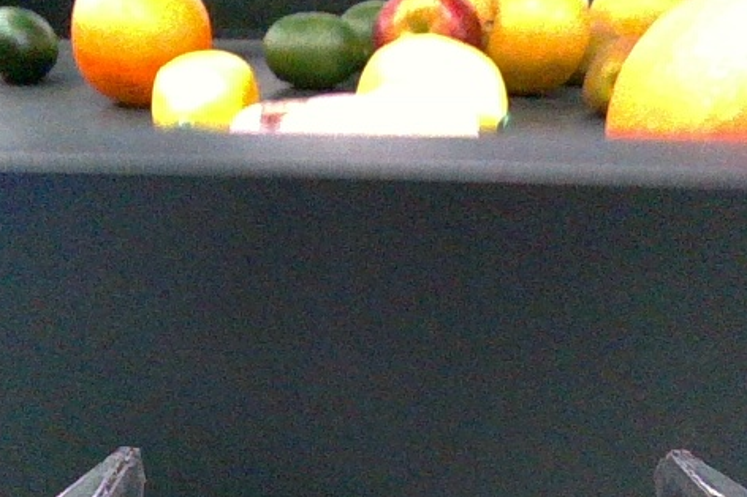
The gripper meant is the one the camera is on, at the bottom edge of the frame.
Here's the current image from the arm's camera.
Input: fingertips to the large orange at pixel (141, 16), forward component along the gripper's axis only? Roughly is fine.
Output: 41 cm along the approach axis.
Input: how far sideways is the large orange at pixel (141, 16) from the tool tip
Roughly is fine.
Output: 15 cm to the left, roughly.
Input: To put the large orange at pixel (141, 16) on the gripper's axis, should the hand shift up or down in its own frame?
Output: Move up.
